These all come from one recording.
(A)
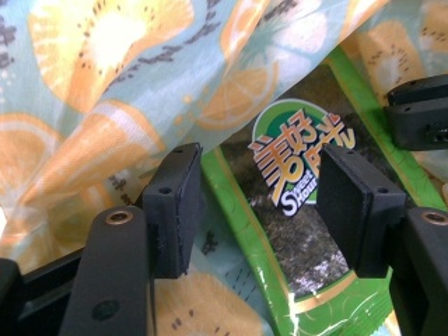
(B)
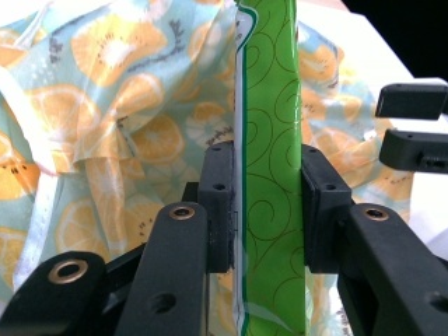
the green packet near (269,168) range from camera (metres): 0.080
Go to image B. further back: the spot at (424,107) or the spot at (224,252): spot at (424,107)
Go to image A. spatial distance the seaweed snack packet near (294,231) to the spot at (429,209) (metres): 0.057
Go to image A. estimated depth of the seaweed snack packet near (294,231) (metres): 0.120
